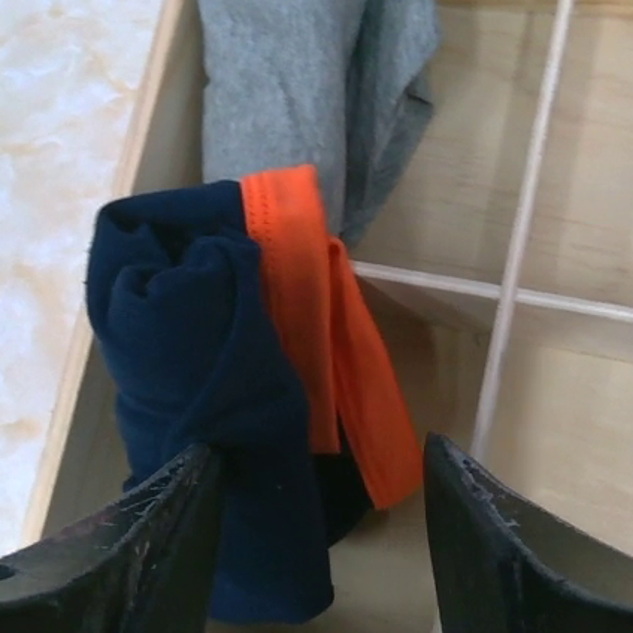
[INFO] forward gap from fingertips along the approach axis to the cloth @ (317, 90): 7.9 cm
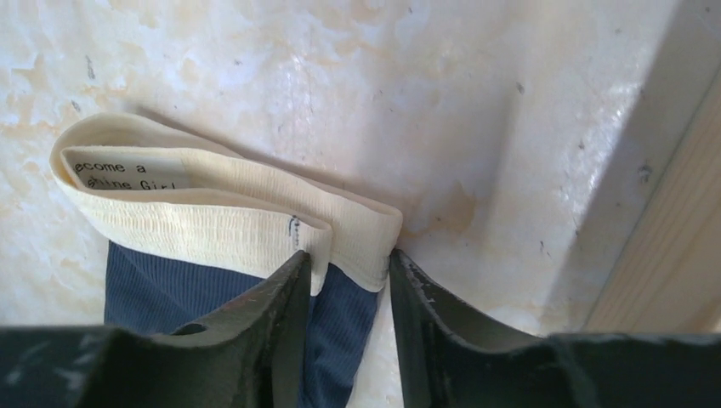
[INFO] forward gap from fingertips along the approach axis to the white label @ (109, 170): 3.0 cm
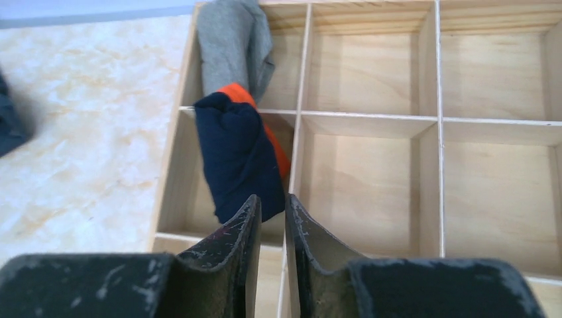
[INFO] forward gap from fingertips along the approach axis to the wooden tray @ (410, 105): 13.3 cm
